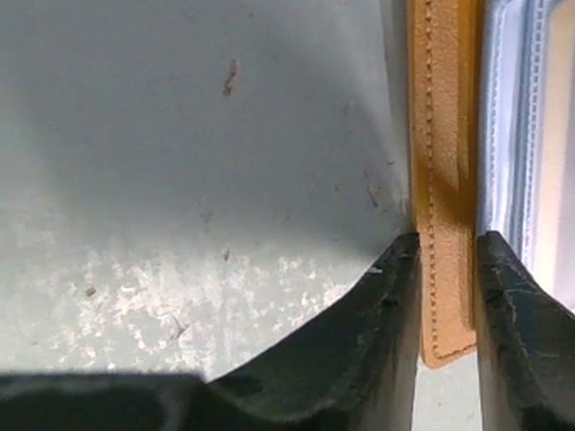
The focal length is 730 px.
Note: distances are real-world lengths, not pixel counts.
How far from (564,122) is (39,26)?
0.289 feet

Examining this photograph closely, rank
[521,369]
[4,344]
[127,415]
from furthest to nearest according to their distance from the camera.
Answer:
[4,344], [521,369], [127,415]

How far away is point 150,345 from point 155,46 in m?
0.058

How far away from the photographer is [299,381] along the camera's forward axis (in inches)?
3.04

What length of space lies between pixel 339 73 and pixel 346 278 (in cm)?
4.8

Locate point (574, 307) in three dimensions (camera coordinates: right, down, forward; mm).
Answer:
(70, 23, 170)

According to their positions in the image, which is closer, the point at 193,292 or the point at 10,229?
the point at 10,229

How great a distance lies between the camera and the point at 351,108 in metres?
0.123

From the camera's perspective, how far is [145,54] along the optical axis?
0.344ft

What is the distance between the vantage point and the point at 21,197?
11.2 cm

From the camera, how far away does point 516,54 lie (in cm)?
11.7

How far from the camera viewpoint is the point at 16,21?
0.317 feet

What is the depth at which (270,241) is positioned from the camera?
13.5 cm

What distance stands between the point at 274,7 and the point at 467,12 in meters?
0.033

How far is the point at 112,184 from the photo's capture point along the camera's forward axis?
11.6 centimetres

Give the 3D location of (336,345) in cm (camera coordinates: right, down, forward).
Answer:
(0.6, 1.6, 8.9)

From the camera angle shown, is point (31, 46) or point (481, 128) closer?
point (31, 46)

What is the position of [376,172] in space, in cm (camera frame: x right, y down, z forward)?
(1.7, -0.8, 13.4)

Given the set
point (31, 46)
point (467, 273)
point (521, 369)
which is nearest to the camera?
point (521, 369)

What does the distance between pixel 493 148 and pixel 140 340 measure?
0.071 metres

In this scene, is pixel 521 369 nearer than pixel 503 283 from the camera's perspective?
Yes

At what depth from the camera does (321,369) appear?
0.268ft
